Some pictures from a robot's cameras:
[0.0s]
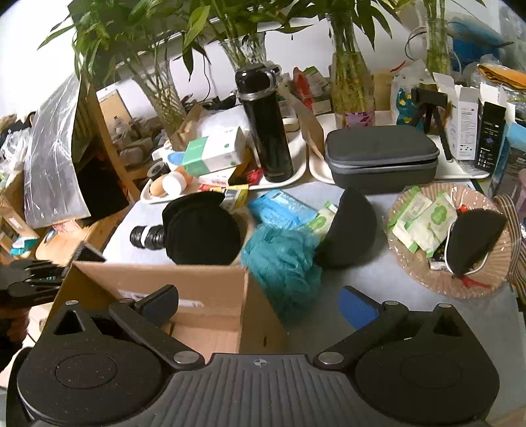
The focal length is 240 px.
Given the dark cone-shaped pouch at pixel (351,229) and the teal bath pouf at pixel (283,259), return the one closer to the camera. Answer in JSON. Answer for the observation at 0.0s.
{"estimate": "teal bath pouf"}
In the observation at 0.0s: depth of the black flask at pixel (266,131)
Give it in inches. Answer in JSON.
{"estimate_in": 16.7}
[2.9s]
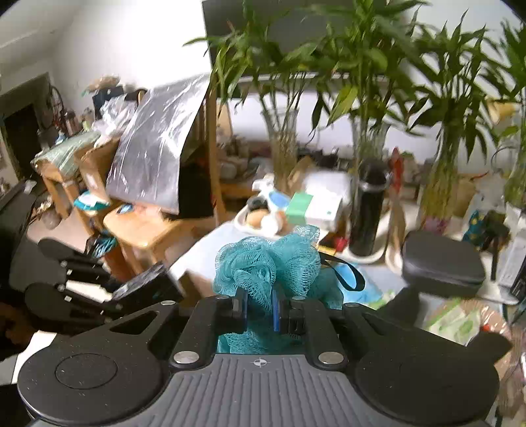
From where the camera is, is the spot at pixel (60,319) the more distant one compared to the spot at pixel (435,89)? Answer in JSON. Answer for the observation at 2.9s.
{"estimate": false}
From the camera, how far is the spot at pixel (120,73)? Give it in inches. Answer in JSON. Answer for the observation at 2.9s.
{"estimate_in": 60.8}
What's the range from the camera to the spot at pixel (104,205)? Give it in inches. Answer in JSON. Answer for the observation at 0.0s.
{"estimate_in": 27.6}
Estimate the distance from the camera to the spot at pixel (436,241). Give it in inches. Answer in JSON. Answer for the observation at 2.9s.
{"estimate_in": 18.3}
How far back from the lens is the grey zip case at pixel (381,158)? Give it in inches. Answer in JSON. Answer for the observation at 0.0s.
{"estimate_in": 13.8}
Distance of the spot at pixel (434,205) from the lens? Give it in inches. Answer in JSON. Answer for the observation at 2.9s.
{"estimate_in": 21.0}
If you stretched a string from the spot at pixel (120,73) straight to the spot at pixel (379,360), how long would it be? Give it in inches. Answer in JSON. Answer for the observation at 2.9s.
{"estimate_in": 92.8}
